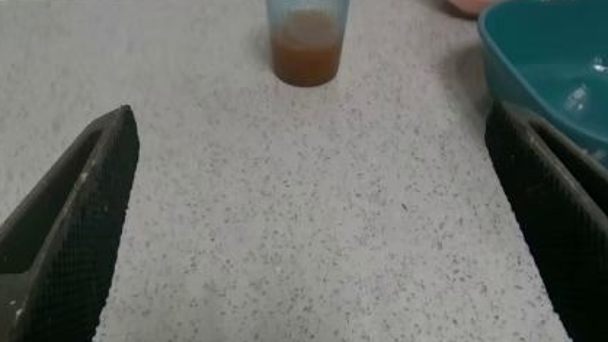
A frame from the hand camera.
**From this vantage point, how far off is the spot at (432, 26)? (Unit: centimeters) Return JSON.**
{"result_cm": 57}

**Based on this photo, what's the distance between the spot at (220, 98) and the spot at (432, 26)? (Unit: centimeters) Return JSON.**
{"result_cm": 28}

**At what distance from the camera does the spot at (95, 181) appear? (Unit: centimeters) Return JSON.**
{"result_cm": 9}

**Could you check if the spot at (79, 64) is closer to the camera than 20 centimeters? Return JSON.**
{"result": false}

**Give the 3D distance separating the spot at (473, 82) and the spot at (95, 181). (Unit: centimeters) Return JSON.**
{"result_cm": 47}

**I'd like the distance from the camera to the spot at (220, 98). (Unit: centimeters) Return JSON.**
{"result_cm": 48}

